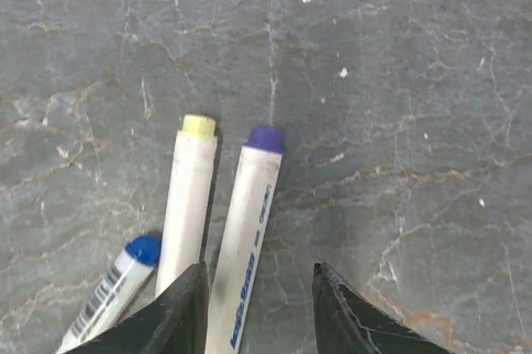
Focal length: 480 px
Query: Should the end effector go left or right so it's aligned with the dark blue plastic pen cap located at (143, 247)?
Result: I'm going with left.
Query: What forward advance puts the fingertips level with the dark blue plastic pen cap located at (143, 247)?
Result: 1.0 centimeters forward.
